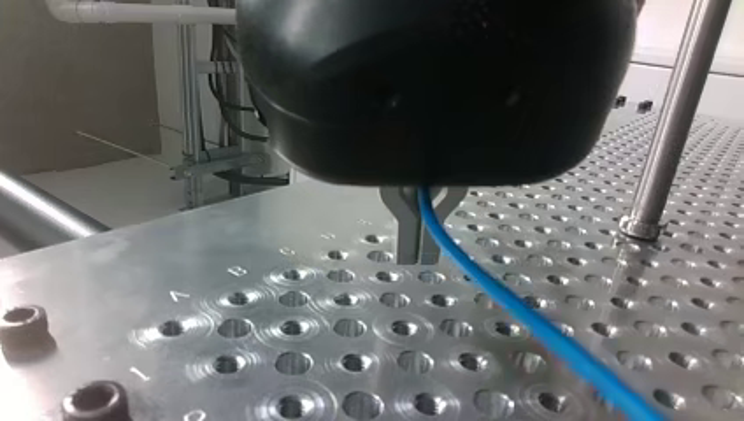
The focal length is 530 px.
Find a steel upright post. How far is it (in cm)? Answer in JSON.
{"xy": [672, 123], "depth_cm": 20.1}
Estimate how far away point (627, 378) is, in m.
0.129
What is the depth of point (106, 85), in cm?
222.5
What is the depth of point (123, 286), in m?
0.144
